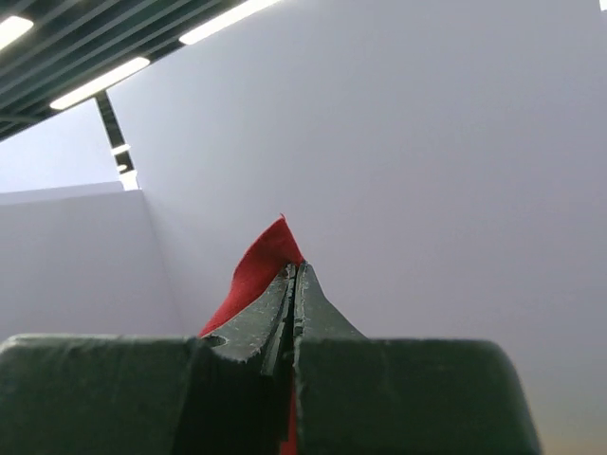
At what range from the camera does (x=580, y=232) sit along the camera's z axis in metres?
0.709

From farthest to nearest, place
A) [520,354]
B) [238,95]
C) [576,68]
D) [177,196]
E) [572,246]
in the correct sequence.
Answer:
[177,196] > [238,95] > [520,354] > [572,246] > [576,68]

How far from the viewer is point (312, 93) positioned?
2.790ft

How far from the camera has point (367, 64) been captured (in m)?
0.789

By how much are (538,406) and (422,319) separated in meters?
0.299

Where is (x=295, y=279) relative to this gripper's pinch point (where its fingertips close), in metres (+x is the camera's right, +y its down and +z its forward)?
(0.000, -0.001, -0.026)

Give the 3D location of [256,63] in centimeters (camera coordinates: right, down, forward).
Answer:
(-13.0, -38.7, 88.3)

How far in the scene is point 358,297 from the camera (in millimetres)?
927

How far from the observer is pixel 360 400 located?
30mm

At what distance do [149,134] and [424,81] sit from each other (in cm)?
76.2

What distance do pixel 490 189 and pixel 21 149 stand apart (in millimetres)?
1450

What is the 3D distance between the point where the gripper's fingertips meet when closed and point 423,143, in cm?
70.6

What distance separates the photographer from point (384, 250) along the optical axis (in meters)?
0.873

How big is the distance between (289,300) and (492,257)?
78.3cm

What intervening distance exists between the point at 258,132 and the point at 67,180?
709 millimetres

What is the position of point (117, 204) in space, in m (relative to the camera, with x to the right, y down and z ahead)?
(-0.577, -0.063, 1.101)

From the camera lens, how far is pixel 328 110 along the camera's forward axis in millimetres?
847

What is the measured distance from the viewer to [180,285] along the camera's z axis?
116.5 centimetres

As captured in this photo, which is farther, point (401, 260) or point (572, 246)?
point (401, 260)

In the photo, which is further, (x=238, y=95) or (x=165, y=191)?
(x=165, y=191)

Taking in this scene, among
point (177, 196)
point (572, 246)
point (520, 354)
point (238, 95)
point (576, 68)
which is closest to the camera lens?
point (576, 68)

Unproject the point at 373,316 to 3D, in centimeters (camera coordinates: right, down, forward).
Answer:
(15.3, 22.4, 92.2)

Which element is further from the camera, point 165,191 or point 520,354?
point 165,191

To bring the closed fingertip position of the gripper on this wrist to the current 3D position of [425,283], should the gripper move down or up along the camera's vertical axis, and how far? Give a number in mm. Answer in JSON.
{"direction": "down", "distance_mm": 115}

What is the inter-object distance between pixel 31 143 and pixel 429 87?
1255 millimetres

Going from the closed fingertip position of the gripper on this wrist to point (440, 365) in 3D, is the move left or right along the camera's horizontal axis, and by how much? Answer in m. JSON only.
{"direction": "right", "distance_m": 0.017}

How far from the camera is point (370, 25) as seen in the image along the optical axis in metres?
0.768
